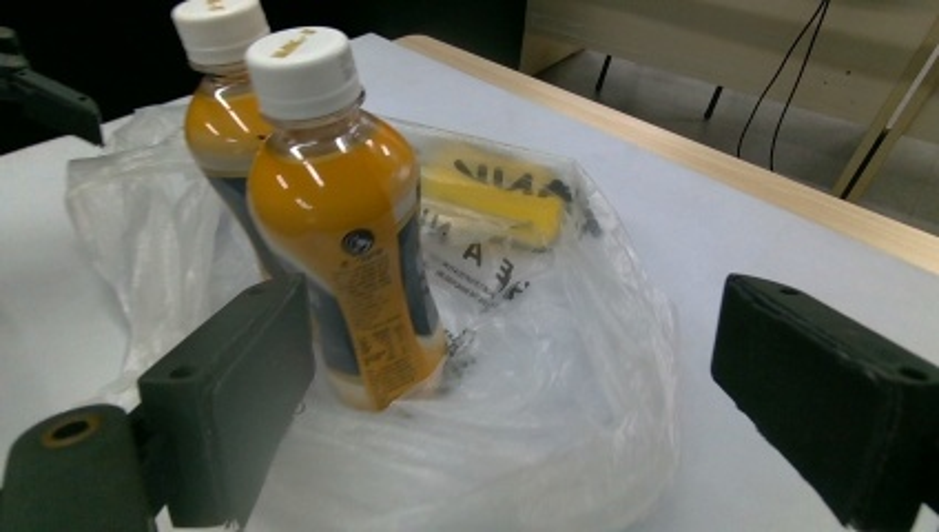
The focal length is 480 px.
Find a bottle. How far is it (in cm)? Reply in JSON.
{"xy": [333, 193], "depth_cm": 14.6}
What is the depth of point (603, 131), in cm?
40.7
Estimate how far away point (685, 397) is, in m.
0.23
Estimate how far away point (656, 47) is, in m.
1.42
